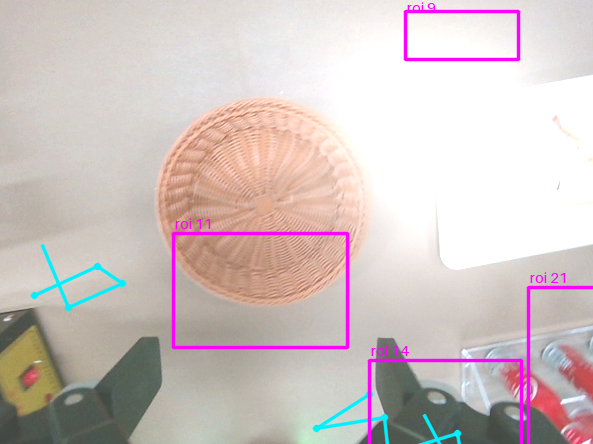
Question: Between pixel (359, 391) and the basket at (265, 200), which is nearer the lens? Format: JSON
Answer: {"estimate": "basket at (265, 200)"}

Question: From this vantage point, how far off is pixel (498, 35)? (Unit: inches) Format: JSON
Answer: {"estimate_in": 20.1}

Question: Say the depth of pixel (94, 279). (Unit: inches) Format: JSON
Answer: {"estimate_in": 22.7}

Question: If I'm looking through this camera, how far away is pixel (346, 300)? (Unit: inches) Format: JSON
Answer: {"estimate_in": 24.1}

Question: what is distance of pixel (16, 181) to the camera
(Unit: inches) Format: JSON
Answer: {"estimate_in": 20.8}

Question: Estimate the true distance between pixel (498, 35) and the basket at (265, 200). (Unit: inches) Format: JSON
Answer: {"estimate_in": 15.8}

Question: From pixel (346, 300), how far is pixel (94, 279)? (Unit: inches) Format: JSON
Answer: {"estimate_in": 15.9}

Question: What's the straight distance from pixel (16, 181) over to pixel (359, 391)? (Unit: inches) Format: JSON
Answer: {"estimate_in": 25.6}

